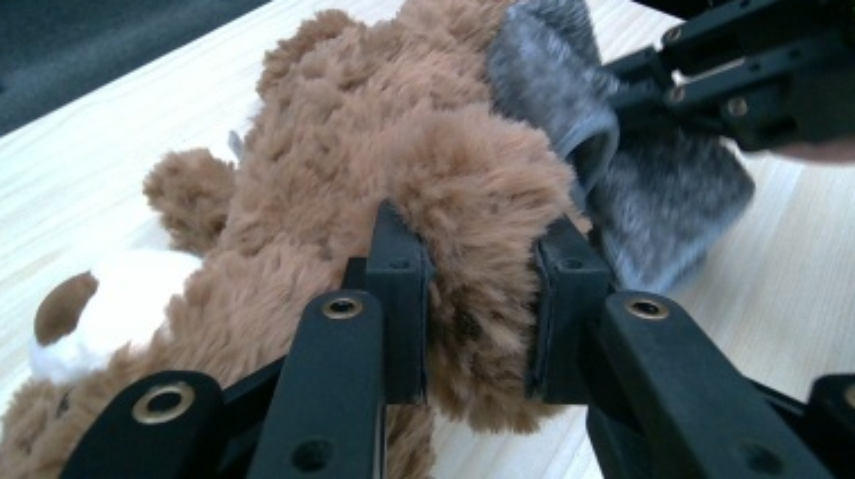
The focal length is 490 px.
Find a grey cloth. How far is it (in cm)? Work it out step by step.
Position in the image: (661, 190)
Endpoints: (514, 5), (702, 256)
Size in pixels = sqrt((702 - 514)^2 + (256 - 5)^2) = 314 px
True size: about 12.6 cm
Distance = focal length * true size / size in pixels = 490 * 12.6 / 314 = 19.7 cm
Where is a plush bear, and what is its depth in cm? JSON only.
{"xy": [460, 186], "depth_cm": 9.5}
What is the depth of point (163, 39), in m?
1.454
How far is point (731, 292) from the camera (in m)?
0.259
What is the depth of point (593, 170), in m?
0.190
